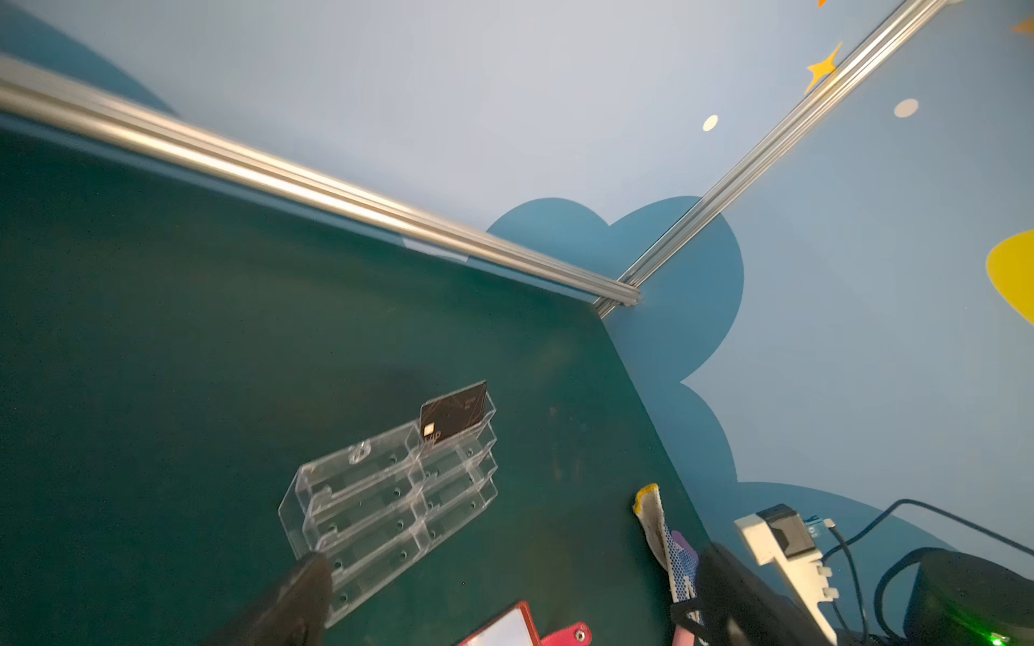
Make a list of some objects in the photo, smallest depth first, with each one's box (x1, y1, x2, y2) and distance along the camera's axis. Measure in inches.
- clear acrylic card holder: [279, 394, 497, 627]; 14.0 in
- black card: [420, 381, 487, 443]; 14.5 in

